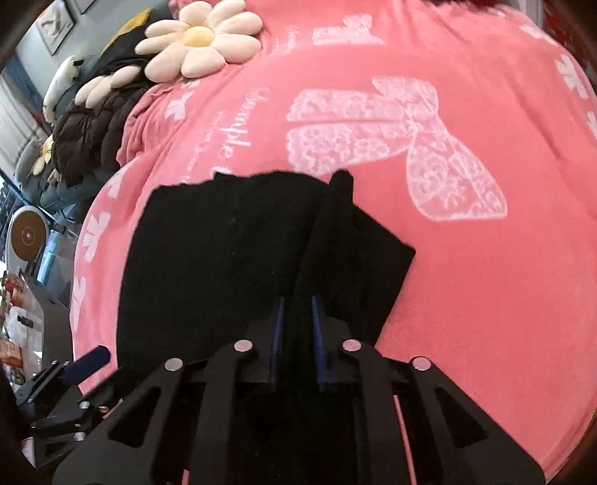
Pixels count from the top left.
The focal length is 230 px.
How far away does the surface at (x=359, y=277) sit from the point where this was shot? I need it in m. Use a full sentence.
Answer: Seen from the camera, the surface at (x=359, y=277) lies at a depth of 0.135 m.
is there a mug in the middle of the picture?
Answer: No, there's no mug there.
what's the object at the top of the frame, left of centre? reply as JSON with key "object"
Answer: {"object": "flower-shaped cushion"}
Check which of the surface at (x=174, y=306) and the surface at (x=221, y=189) is farther from the camera. Use a full sentence.
Answer: Depth comparison of the surface at (x=174, y=306) and the surface at (x=221, y=189): the farther is the surface at (x=221, y=189).
From where the camera sits, does the surface at (x=410, y=231) lie nearer than the surface at (x=127, y=133)?
Answer: yes
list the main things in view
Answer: black cloth, pink printed fabric, flower cushion, dark puffy jacket, gripper jaws
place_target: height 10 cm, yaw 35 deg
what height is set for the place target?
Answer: 10 cm
Give the range difference of the surface at (x=177, y=211) relative to the black garment at (x=224, y=261). I need it in m. Use a full sentence.
Answer: Taking the black garment at (x=224, y=261) as the reference, the surface at (x=177, y=211) is farther away by 0.039 m.
